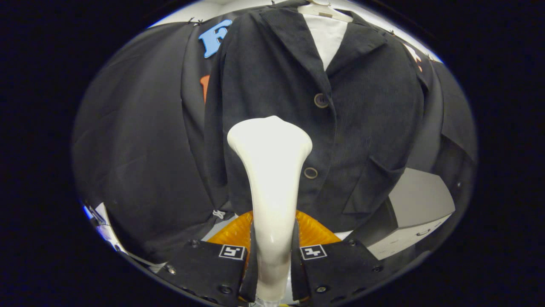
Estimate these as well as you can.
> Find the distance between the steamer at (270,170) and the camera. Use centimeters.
It's roughly 12cm from the lens.
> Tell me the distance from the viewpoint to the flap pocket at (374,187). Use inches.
Around 7in.
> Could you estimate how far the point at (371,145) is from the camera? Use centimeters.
About 15cm.
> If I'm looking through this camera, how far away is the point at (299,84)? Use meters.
Maybe 0.14m.
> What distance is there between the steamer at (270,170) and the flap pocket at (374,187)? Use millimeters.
Roughly 182mm in a straight line.
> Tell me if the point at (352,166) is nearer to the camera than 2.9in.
Nope.
